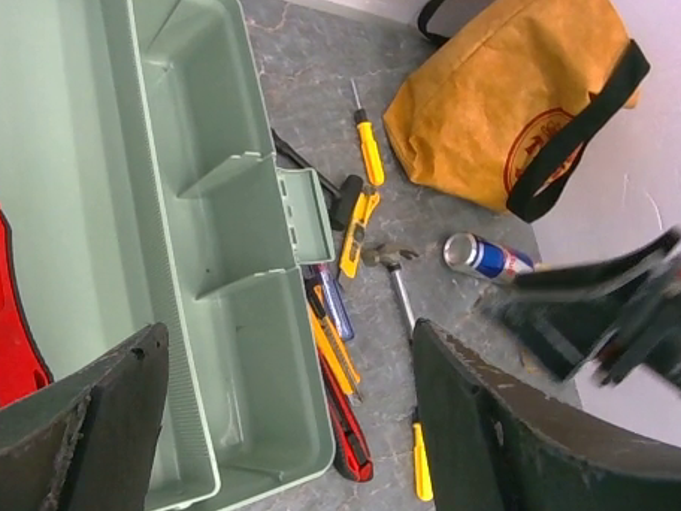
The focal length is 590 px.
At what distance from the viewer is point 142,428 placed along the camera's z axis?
0.391ft

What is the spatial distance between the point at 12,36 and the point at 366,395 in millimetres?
475

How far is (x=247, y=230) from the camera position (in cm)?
52.7

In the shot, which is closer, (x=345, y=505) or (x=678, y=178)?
(x=345, y=505)

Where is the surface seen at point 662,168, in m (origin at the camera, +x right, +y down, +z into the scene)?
(0.460, -0.125, 0.870)

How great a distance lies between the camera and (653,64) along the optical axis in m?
0.874

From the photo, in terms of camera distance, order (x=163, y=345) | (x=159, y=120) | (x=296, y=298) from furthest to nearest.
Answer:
(x=159, y=120), (x=296, y=298), (x=163, y=345)

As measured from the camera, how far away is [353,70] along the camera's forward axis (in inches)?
30.69

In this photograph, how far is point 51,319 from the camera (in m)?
0.335

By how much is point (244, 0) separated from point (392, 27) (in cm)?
26.4

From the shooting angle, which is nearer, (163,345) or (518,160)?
(163,345)

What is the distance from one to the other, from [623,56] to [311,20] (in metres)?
0.369

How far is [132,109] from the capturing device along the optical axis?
379mm

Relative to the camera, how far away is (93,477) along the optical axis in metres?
0.091

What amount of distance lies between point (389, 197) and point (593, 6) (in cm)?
31.1

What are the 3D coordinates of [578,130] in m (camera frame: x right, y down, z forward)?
(0.273, -0.143, 0.692)

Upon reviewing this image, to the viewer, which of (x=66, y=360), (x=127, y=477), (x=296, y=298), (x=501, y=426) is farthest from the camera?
(x=296, y=298)

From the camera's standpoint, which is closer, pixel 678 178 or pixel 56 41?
pixel 56 41

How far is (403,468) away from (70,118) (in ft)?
1.626

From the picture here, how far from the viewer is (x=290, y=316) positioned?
0.494 meters

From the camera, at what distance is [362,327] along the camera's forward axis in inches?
26.28

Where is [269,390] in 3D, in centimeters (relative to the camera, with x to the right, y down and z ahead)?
(-6.3, 11.9, 51.4)

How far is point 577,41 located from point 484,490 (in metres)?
0.678
